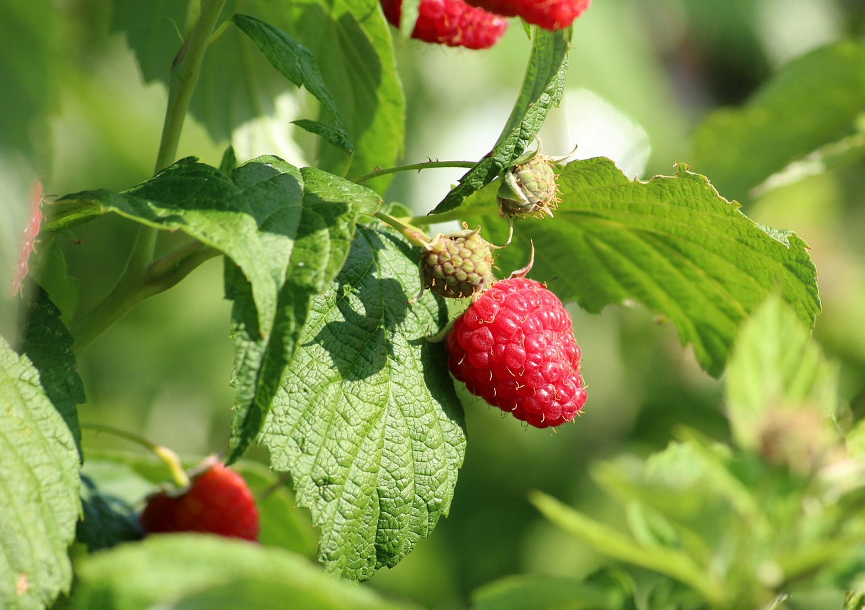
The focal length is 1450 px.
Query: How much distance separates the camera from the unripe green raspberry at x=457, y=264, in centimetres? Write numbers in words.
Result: Twenty-one centimetres
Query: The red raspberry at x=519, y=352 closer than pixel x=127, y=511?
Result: Yes
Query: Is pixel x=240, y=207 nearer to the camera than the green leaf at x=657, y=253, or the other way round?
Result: Pixel x=240, y=207
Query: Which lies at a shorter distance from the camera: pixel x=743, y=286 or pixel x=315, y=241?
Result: Pixel x=315, y=241
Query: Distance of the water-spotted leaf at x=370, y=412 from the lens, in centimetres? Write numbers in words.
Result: Twenty-one centimetres
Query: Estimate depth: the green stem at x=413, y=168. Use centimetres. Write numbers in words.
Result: Twenty-one centimetres
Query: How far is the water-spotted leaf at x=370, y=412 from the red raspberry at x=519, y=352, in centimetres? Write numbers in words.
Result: Three centimetres
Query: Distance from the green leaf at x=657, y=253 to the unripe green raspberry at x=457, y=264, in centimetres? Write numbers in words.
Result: Four centimetres
